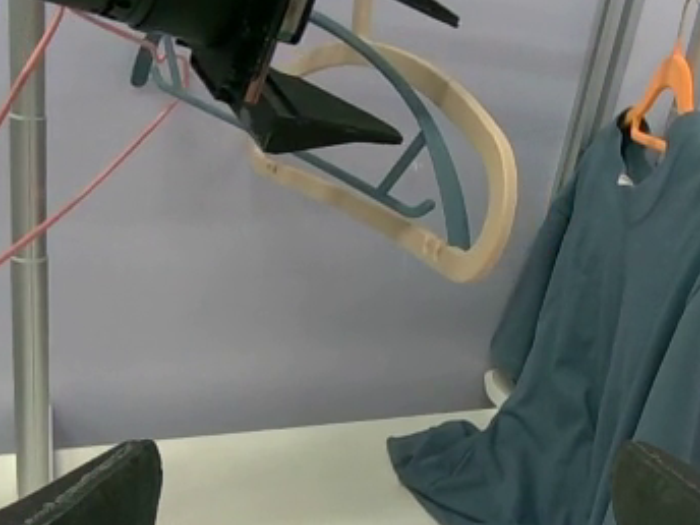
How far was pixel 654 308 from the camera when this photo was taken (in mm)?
567

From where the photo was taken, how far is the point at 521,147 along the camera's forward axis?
33.10 inches

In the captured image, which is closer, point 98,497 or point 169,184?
point 98,497

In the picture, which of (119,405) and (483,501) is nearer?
(483,501)

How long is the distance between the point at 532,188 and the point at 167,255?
0.388 meters

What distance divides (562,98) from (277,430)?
45.3 cm

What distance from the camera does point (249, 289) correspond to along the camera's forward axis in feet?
2.654

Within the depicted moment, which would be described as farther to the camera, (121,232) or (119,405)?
(119,405)

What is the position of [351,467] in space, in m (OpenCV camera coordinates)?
(0.001, 0.206, 0.787)

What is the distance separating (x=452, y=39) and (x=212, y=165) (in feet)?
0.828

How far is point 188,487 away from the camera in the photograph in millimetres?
732

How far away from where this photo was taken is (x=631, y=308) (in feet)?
1.997

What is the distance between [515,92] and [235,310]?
356 mm

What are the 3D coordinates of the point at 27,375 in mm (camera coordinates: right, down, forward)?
(-228, 81, 569)

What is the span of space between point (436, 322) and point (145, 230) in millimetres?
336

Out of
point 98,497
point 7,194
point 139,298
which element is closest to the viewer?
point 98,497

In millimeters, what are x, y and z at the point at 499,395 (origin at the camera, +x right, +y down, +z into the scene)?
(176, 157, 921)

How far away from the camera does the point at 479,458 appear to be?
782 millimetres

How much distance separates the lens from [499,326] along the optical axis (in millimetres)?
922

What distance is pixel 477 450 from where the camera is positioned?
0.792m

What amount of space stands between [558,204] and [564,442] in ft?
0.804

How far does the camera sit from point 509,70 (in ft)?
2.623

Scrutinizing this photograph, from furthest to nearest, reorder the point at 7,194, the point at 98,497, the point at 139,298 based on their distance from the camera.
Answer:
the point at 139,298 > the point at 7,194 > the point at 98,497
